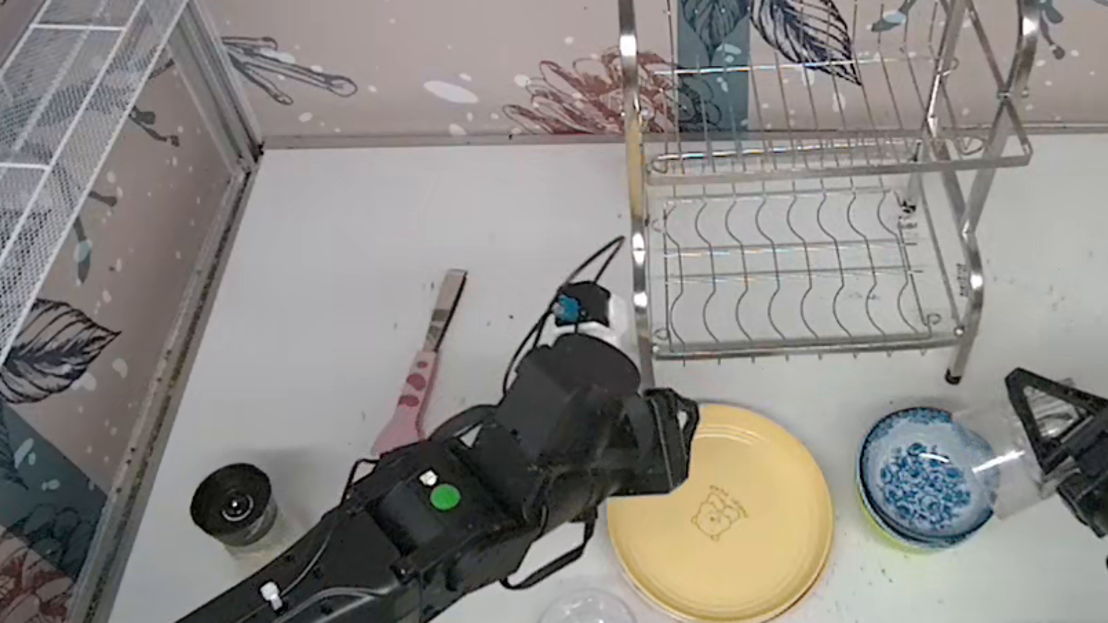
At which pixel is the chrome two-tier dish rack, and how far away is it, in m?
(817, 184), 1.119 m
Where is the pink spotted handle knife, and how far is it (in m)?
(454, 280), 1.079 m
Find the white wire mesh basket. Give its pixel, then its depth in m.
(15, 145), 0.803 m
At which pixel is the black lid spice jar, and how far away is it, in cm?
(234, 503), 81.2 cm
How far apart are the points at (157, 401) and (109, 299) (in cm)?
13.3
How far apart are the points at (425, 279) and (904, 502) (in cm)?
55.6
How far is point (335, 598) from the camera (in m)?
0.485
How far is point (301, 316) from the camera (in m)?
1.064
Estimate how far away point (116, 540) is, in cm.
96.3
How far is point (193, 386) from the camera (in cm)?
103.2
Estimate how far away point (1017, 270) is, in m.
1.094
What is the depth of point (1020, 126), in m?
0.791
